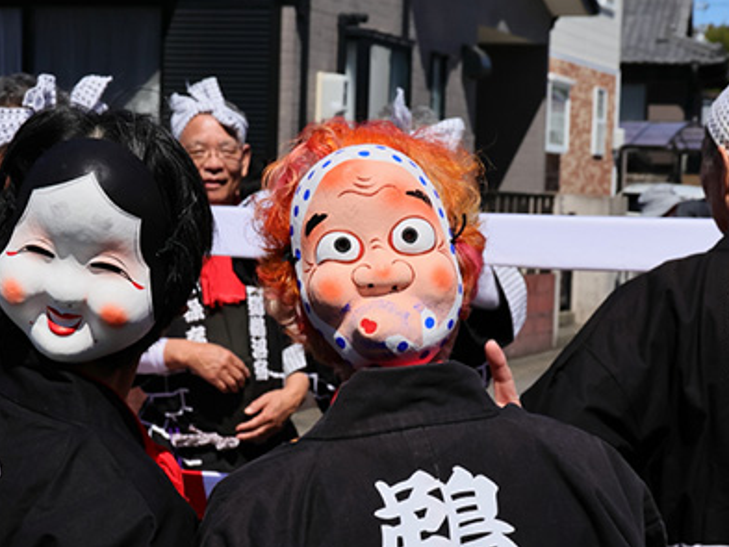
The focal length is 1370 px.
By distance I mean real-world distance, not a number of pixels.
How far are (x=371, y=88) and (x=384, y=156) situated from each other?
484 inches

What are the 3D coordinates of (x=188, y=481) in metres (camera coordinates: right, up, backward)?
(-0.42, -0.49, -3.23)

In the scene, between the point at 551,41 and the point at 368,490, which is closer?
the point at 368,490

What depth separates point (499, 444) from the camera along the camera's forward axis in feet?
5.43

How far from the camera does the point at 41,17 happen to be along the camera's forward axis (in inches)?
485

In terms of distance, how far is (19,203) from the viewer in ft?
6.09

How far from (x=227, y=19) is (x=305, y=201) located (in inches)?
407

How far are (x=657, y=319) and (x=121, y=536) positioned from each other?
1.37m

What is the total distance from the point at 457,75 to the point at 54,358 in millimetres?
14652

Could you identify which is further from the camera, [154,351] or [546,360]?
[546,360]

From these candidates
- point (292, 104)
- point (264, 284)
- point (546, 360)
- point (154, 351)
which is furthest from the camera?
point (546, 360)

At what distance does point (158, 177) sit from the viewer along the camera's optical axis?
1.90 m

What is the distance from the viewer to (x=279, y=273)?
6.25 ft

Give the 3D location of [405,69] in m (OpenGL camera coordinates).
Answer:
(0.43, 2.18, -14.74)

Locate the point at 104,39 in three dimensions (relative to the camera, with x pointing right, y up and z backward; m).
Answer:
(-2.30, 2.07, -12.22)

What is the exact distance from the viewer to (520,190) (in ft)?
66.6

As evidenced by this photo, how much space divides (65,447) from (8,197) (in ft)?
1.36

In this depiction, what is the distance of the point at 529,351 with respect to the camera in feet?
49.5

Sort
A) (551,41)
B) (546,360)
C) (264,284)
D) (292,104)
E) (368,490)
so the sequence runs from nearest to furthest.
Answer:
(368,490) → (264,284) → (292,104) → (546,360) → (551,41)

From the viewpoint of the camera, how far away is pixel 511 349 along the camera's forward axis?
1451cm

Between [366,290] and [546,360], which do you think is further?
[546,360]

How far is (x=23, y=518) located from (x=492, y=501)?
59cm

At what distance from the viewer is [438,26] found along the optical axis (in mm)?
15563
